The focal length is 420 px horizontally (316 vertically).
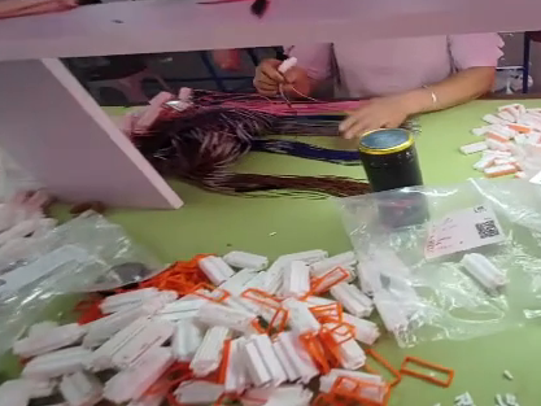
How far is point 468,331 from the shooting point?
37.0 cm

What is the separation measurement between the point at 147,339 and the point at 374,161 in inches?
12.09

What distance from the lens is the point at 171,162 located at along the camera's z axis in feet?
2.829

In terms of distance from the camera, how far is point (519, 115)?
65.6 centimetres

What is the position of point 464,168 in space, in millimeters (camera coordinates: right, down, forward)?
(286, -66, 585)

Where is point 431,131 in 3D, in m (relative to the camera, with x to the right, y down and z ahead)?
(0.282, -0.168, 0.706)

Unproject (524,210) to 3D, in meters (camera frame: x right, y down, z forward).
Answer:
(0.263, 0.014, 0.394)

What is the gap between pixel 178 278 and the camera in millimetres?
566

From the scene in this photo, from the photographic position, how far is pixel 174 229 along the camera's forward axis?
0.704m

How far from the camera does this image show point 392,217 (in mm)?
468

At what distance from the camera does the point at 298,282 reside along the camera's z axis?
47.5cm

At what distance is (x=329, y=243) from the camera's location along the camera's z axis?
0.556 m

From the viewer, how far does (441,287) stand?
1.368ft
